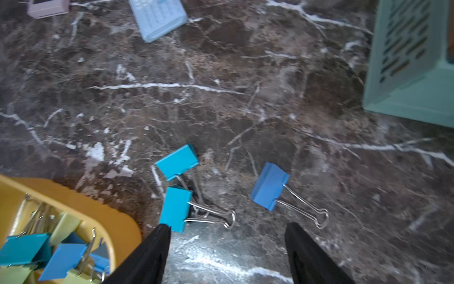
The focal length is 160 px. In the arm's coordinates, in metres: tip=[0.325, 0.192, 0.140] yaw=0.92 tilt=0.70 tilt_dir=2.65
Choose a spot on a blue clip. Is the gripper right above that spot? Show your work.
Blue clip: at (182, 160)
Spot straight below the gripper: (238, 203)
Error right in the picture ≈ -0.076 m
Error up in the picture ≈ 0.054 m
Picture right, in the arm's axes = (cos(yaw), sin(yaw)) = (cos(0.92), sin(0.92)) = (0.606, 0.796)
Picture up, in the arm's axes = (-sin(yaw), cos(yaw)) = (-0.796, 0.606)
Move = error right × picture right + error up × picture up = -0.076 × (0.606, 0.796) + 0.054 × (-0.796, 0.606) = (-0.089, -0.028) m
Goal = tip + move = (0.325, 0.192) + (-0.089, -0.028) = (0.236, 0.164) m
Distance to move = √((-0.089)² + (-0.028)²) = 0.093 m
Lined up (within 0.02 m)? 0.093 ≥ 0.02, so no
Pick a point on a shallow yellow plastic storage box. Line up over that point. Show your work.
Shallow yellow plastic storage box: at (115, 226)
Spot straight below the gripper: (238, 203)
Error right in the picture ≈ -0.143 m
Error up in the picture ≈ -0.021 m
Picture right, in the arm's axes = (cos(yaw), sin(yaw)) = (cos(0.92), sin(0.92)) = (0.606, 0.796)
Picture up, in the arm's axes = (-sin(yaw), cos(yaw)) = (-0.796, 0.606)
Move = error right × picture right + error up × picture up = -0.143 × (0.606, 0.796) + (-0.021) × (-0.796, 0.606) = (-0.070, -0.127) m
Goal = tip + move = (0.325, 0.192) + (-0.070, -0.127) = (0.255, 0.065) m
Distance to move = √((-0.070)² + (-0.127)²) = 0.145 m
Lined up already (within 0.02 m)? 0.145 ≥ 0.02, so no
